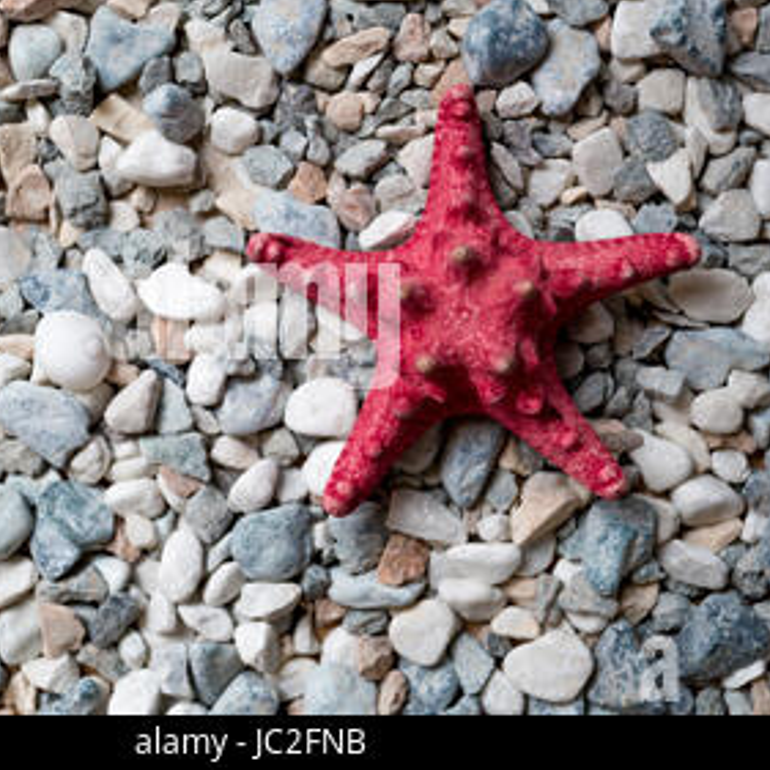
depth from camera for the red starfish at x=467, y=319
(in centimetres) Roughly 36.3 centimetres.
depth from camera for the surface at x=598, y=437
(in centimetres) Roughly 37.8 centimetres.
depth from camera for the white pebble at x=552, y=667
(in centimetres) Roughly 37.8 centimetres.
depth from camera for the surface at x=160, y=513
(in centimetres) Roughly 38.5 centimetres.
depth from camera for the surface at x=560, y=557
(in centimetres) Roughly 38.4 centimetres.
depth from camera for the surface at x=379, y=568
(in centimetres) Roughly 38.2 centimetres.
